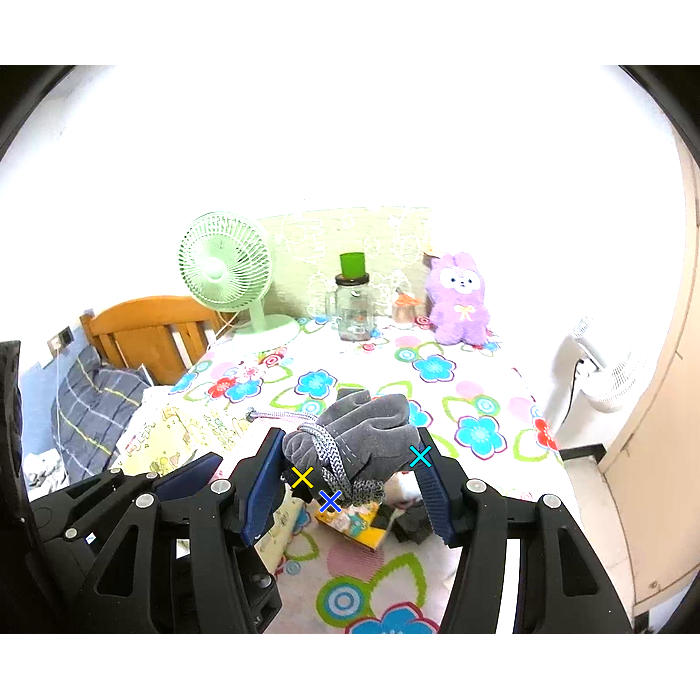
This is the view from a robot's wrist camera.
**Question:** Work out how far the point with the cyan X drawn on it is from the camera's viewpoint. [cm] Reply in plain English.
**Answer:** I'd say 10.1 cm.

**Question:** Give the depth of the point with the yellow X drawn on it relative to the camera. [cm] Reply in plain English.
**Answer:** That's 9.8 cm.

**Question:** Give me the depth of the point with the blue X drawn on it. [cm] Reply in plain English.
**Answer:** That's 9.5 cm.

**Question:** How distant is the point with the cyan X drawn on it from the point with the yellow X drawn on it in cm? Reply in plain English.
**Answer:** Best guess: 4.7 cm.

